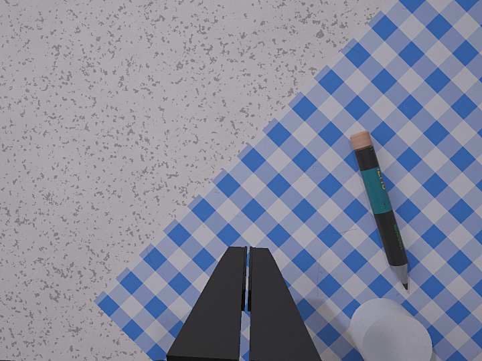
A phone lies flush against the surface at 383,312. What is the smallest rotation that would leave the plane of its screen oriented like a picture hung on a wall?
approximately 0°
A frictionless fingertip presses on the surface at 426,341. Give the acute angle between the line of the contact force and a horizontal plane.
approximately 90°
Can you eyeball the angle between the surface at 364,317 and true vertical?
approximately 0°
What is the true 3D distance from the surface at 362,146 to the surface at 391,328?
approximately 9.2cm
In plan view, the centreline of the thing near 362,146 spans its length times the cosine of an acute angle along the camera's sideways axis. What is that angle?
approximately 72°
